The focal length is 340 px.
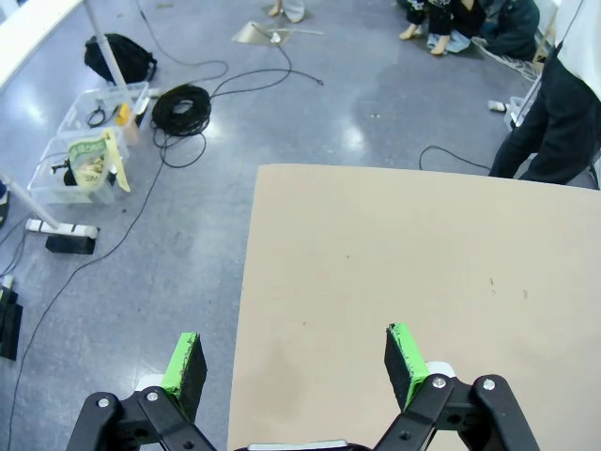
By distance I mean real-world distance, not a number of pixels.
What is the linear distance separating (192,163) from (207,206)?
277 mm

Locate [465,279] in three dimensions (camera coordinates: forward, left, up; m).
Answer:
(0.411, -0.228, -0.062)

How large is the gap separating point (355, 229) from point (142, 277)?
47.33 inches

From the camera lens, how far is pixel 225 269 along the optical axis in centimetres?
138.4

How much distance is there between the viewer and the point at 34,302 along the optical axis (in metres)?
1.336

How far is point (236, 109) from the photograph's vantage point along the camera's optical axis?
1.766m

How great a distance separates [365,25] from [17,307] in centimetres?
287.7

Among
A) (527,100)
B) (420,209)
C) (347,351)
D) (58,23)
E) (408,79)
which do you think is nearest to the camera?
(347,351)

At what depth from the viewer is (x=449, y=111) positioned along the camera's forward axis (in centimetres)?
171.6

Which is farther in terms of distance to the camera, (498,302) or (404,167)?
(404,167)

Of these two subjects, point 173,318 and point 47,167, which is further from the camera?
point 47,167

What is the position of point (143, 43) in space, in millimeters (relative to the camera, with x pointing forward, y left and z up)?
(2201, 1175, 1478)

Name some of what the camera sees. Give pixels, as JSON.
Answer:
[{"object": "black cable coil", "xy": [180, 108]}]

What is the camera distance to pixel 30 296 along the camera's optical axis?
4.430 feet

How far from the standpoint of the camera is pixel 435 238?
1.446ft

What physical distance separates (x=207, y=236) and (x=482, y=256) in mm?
1211

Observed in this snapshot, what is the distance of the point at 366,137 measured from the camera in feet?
5.356

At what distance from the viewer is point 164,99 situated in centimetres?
179.2
